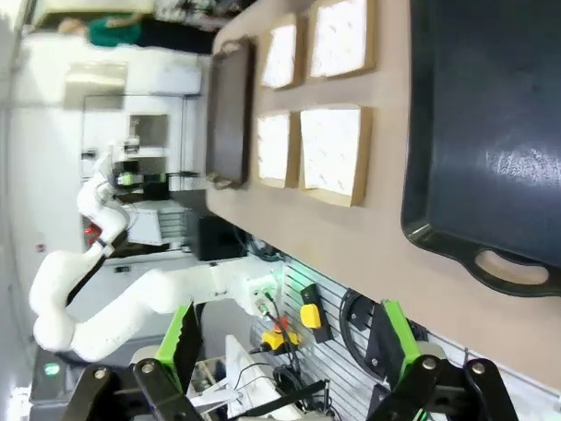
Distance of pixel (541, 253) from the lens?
9.9 inches from the camera.
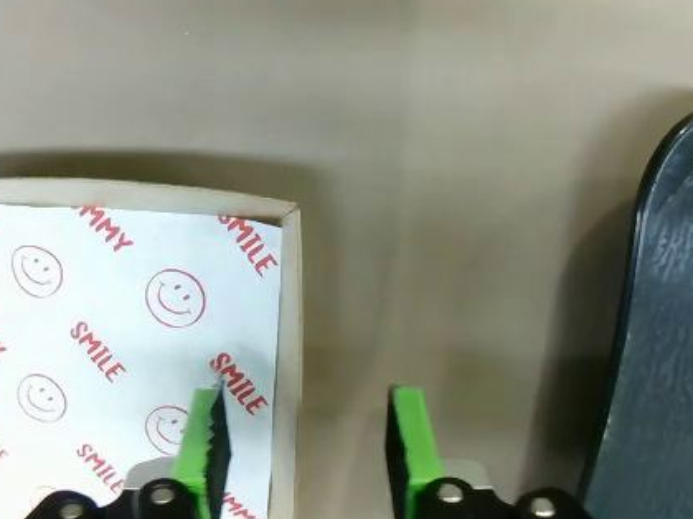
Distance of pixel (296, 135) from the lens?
6.2 inches from the camera.
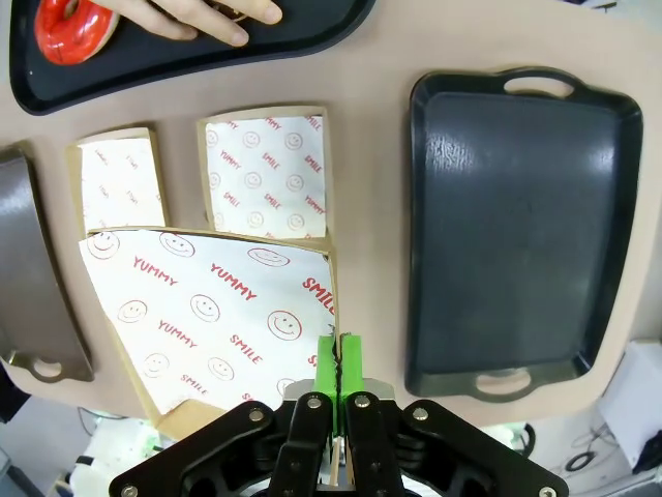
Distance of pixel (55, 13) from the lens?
10.2 inches from the camera.
